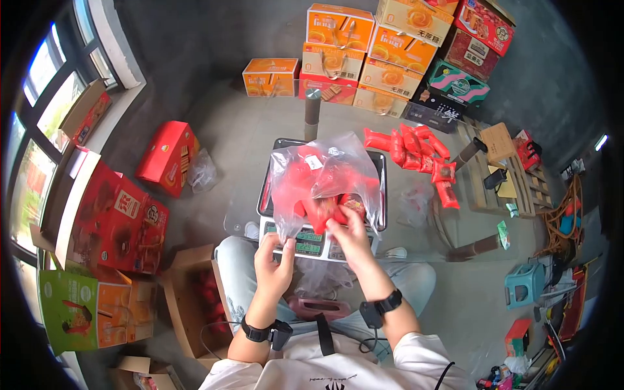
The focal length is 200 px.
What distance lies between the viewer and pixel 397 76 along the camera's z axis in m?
1.100

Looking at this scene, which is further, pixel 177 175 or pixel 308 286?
pixel 177 175

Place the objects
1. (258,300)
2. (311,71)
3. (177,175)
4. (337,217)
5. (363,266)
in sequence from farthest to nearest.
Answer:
(311,71)
(177,175)
(337,217)
(363,266)
(258,300)

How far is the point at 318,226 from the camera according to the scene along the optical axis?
1.320 feet

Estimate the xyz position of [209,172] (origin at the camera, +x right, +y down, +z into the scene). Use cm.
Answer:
(-60.2, -10.7, 108.4)

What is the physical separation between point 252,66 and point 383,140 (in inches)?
48.18

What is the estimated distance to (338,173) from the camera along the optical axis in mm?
420

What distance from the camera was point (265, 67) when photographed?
49.95 inches

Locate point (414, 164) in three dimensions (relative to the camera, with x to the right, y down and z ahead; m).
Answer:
(0.388, -0.095, 0.675)

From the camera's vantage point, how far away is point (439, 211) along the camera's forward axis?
1122mm

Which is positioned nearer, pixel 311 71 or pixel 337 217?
pixel 337 217

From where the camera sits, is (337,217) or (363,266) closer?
(363,266)

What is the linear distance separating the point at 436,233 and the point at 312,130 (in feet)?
3.209

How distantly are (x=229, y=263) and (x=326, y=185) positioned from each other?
1.140 feet

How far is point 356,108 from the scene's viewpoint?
1.466m

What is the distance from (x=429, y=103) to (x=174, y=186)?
186.4 centimetres

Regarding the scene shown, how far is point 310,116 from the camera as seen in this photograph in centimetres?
96.4

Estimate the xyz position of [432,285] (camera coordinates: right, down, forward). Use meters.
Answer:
(0.374, 0.294, 0.479)

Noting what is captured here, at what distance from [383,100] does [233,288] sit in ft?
4.845

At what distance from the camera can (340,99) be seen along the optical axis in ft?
4.610

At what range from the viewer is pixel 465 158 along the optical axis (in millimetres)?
977

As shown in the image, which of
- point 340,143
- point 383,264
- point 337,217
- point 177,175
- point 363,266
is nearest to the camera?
point 363,266

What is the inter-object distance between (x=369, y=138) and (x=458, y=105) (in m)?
1.102
